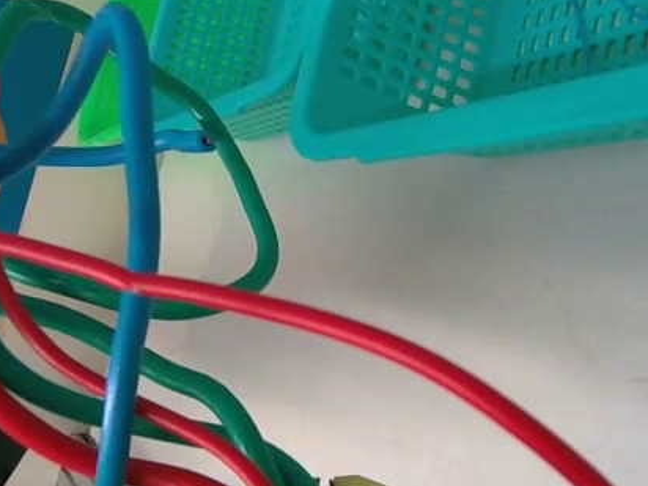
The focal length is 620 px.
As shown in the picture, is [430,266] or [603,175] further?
[430,266]

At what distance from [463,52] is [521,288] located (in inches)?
5.30

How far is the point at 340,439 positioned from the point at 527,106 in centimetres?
25.0

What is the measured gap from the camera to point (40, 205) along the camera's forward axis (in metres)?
0.74

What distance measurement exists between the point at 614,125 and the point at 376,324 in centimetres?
22.5

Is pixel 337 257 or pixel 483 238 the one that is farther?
pixel 337 257

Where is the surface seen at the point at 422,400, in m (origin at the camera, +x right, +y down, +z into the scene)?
(0.054, 0.086, 0.333)

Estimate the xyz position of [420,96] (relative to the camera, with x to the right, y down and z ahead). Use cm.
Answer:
(5.1, -7.7, 33.3)

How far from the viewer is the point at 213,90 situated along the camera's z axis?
555 millimetres

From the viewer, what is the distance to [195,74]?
0.55m

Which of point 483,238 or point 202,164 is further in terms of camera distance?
point 202,164

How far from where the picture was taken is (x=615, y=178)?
279 mm

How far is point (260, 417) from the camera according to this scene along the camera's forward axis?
452 millimetres

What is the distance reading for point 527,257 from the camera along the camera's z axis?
0.30 m

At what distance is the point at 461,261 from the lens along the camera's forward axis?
0.34m

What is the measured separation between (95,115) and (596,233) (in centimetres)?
61.9

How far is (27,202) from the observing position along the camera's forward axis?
2.393 ft
